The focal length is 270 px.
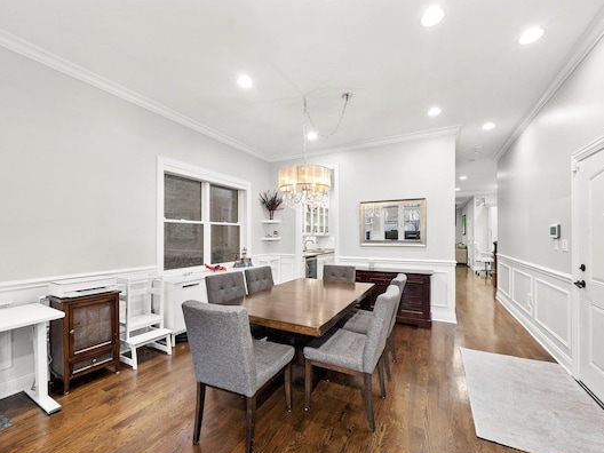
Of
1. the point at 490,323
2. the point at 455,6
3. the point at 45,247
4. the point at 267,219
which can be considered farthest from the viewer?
the point at 267,219

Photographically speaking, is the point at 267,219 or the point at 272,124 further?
the point at 267,219

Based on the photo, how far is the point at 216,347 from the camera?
1.61 m

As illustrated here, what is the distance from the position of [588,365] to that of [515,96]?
2877 millimetres

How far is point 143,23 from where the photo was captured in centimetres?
215

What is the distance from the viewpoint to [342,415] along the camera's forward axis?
196cm

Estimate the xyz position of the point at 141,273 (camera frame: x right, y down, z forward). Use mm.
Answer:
(-1877, 562, 3223)

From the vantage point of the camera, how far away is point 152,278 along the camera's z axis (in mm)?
3071

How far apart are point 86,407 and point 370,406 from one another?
218cm

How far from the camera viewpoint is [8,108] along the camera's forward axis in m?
2.33

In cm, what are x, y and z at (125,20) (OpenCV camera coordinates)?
(-132, -155, 212)

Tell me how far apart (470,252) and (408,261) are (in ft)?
26.9

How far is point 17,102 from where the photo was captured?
7.82 feet

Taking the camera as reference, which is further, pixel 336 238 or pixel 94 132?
pixel 336 238

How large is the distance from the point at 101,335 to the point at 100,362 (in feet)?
0.78

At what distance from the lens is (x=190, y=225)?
4.08 metres

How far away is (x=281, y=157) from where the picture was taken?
5.45 meters

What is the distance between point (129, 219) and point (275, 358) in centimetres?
239

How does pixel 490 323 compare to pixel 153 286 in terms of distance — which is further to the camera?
pixel 490 323

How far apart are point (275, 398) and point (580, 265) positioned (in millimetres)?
2948

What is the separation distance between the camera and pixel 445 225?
13.3ft

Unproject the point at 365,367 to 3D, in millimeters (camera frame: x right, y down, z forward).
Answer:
(440, 969, 1811)

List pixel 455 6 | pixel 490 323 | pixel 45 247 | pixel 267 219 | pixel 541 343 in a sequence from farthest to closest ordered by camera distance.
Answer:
pixel 267 219
pixel 490 323
pixel 541 343
pixel 45 247
pixel 455 6
